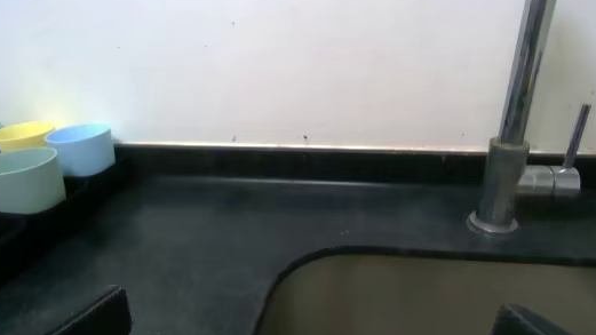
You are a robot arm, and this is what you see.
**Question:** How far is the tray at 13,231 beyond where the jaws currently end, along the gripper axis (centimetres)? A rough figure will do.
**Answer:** 21cm

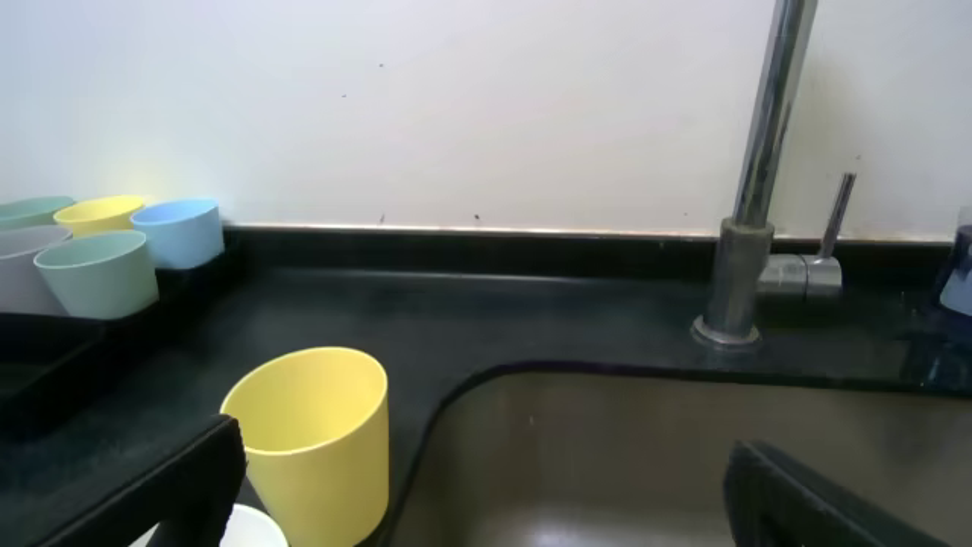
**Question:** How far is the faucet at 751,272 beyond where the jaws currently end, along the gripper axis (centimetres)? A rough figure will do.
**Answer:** 25cm

